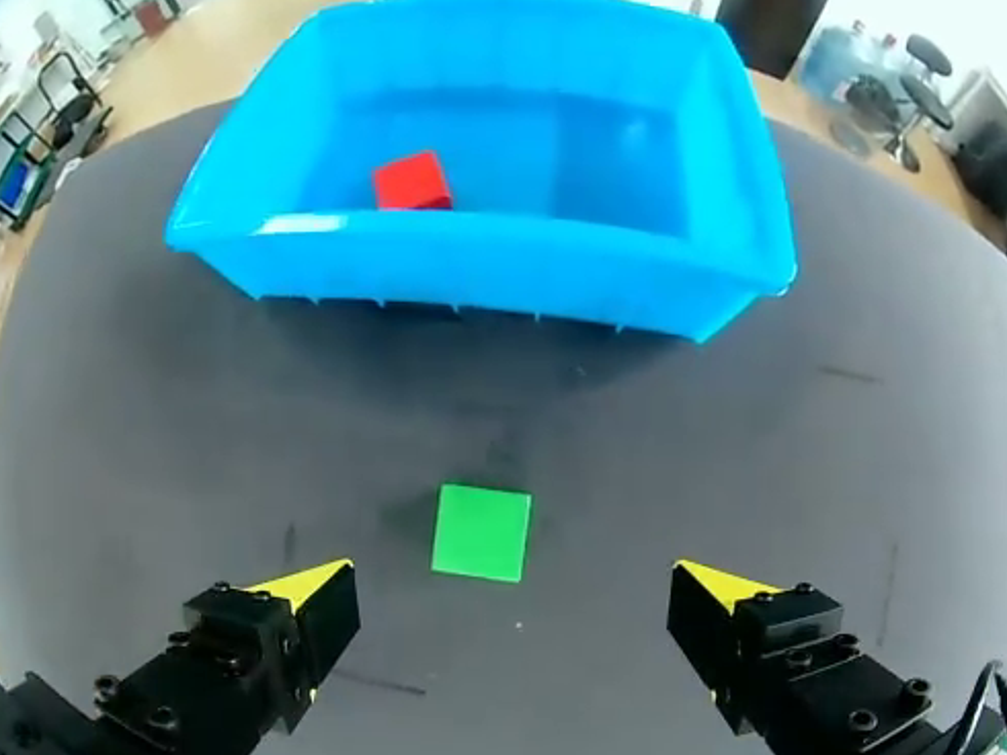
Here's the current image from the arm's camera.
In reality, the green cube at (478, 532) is 3 cm wide.
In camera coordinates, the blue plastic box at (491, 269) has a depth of 14 cm.
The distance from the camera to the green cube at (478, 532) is 14 cm.
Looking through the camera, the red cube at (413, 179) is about 16 cm away.
